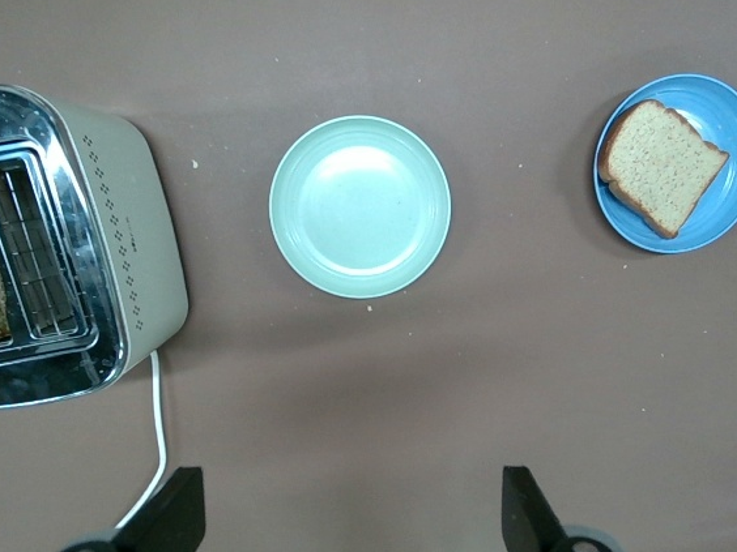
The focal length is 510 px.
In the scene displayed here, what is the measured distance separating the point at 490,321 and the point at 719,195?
0.998 ft

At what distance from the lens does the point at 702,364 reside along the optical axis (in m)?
0.623

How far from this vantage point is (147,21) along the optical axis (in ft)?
1.777

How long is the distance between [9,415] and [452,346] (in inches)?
21.10

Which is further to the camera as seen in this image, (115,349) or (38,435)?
(38,435)

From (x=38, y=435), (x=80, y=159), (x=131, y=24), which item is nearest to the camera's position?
(x=80, y=159)

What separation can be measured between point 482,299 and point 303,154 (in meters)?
0.266

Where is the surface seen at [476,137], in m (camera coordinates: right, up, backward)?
(0.122, 0.156, -0.570)

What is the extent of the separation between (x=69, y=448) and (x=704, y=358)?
0.798 metres

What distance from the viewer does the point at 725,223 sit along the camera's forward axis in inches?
22.31

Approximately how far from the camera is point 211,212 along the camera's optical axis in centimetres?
57.7

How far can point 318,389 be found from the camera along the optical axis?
61.6cm

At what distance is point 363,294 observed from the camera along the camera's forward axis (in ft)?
1.903

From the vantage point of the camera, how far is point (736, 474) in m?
0.651

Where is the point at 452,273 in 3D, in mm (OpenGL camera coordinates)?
(100, 3, -596)

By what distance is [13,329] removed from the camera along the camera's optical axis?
409 millimetres

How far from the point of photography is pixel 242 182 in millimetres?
572

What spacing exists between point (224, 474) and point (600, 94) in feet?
2.091

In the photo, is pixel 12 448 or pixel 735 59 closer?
pixel 735 59

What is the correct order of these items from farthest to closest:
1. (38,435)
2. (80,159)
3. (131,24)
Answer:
1. (38,435)
2. (131,24)
3. (80,159)

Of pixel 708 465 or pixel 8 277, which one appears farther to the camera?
pixel 708 465

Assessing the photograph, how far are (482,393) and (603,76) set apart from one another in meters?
0.396

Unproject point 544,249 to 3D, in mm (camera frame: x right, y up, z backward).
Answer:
(209, 31, -593)
